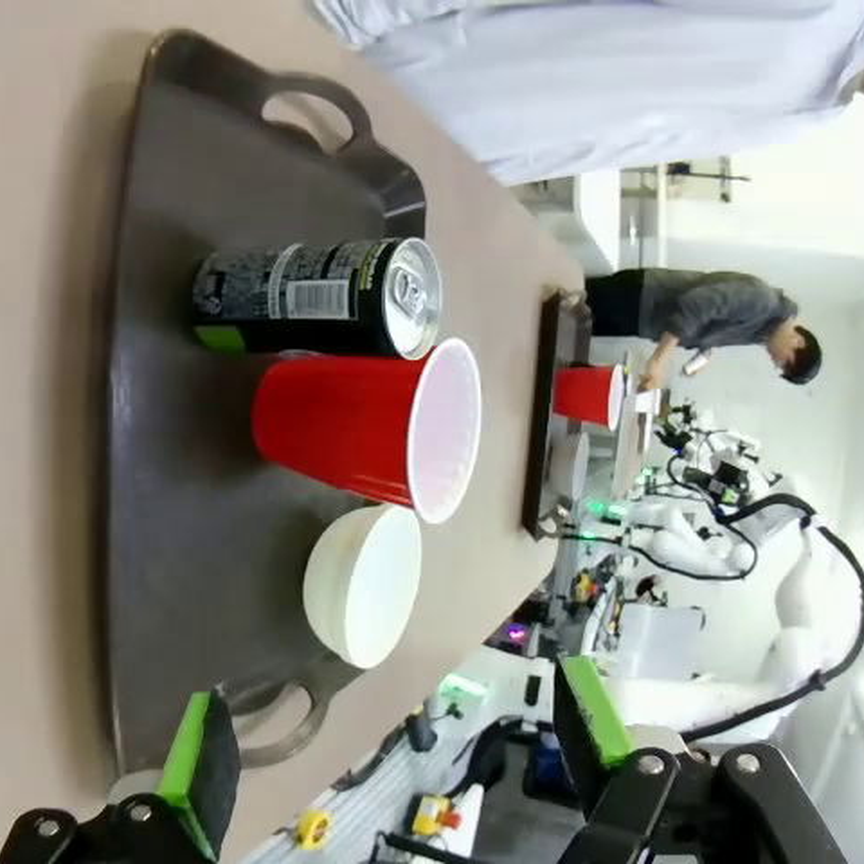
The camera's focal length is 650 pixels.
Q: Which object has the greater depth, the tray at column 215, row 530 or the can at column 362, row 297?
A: The tray is farther.
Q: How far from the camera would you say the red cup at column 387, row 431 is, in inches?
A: I'd say 11.9 inches.
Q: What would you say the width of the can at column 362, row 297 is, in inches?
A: The can at column 362, row 297: about 1.7 inches.
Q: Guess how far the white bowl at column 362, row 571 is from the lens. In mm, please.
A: It's about 399 millimetres away.
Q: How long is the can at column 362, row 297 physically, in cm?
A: 11.6 centimetres.
